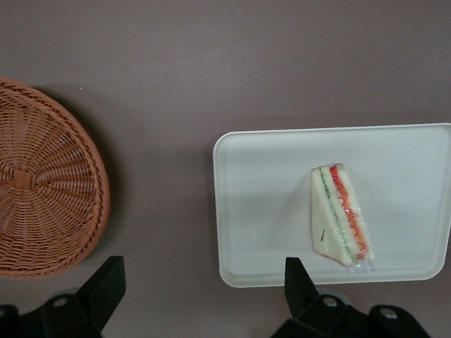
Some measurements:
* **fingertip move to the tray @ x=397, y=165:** right by 28 cm, up by 2 cm, forward by 26 cm
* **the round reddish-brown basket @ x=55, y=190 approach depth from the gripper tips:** 26 cm
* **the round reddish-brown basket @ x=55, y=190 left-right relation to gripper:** left
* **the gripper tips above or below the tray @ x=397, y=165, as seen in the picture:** below
